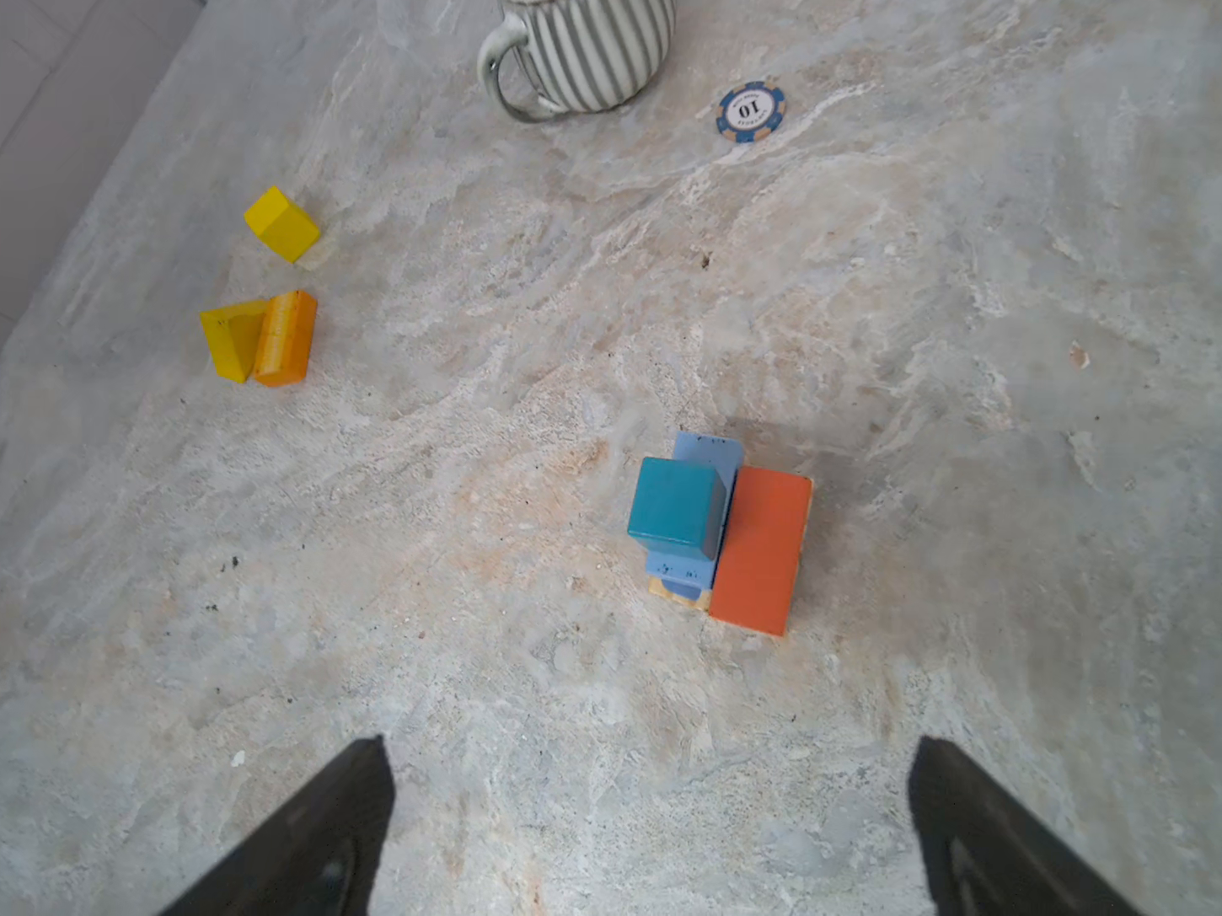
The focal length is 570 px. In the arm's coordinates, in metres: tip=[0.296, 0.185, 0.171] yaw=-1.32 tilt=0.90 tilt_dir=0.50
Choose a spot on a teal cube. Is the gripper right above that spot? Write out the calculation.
Teal cube: pixel (673, 508)
Spot straight below the gripper: (755, 733)
Error right in the picture ≈ -0.017 m
Error up in the picture ≈ 0.072 m
Picture right, in the arm's axes = (cos(yaw), sin(yaw)) = (cos(-1.32), sin(-1.32)) = (0.248, -0.969)
Picture up, in the arm's axes = (-sin(yaw), cos(yaw)) = (0.969, 0.248)
Move = error right × picture right + error up × picture up = -0.017 × (0.248, -0.969) + 0.072 × (0.969, 0.248) = (0.066, 0.034) m
Goal = tip + move = (0.296, 0.185) + (0.066, 0.034) = (0.362, 0.219) m
Length of the move = √(0.066² + 0.034²) = 0.074 m
Lined up (within 0.02 m)? 0.074 ≥ 0.02, so no
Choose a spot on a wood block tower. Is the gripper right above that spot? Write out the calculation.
Wood block tower: pixel (720, 535)
Spot straight below the gripper: (755, 733)
Error right in the picture ≈ -0.004 m
Error up in the picture ≈ 0.068 m
Picture right, in the arm's axes = (cos(yaw), sin(yaw)) = (cos(-1.32), sin(-1.32)) = (0.248, -0.969)
Picture up, in the arm's axes = (-sin(yaw), cos(yaw)) = (0.969, 0.248)
Move = error right × picture right + error up × picture up = -0.004 × (0.248, -0.969) + 0.068 × (0.969, 0.248) = (0.065, 0.021) m
Goal = tip + move = (0.296, 0.185) + (0.065, 0.021) = (0.361, 0.206) m
Length of the move = √(0.065² + 0.021²) = 0.068 m
Lined up (within 0.02 m)? 0.068 ≥ 0.02, so no
